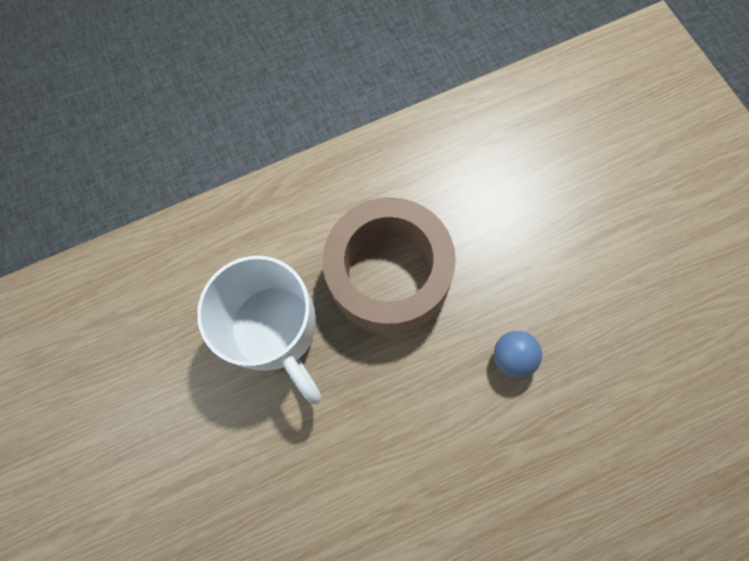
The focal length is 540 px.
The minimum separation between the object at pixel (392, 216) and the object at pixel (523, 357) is 57 mm.
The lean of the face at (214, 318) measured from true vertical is 3°.
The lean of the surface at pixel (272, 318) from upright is 90°.
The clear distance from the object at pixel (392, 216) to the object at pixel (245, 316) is 17 mm.
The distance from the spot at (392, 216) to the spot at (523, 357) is 161 mm.
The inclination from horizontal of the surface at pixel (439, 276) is 0°.
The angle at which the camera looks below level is 73°.
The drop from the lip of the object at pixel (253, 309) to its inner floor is 68 mm.
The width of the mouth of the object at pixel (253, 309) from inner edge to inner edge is 83 mm.
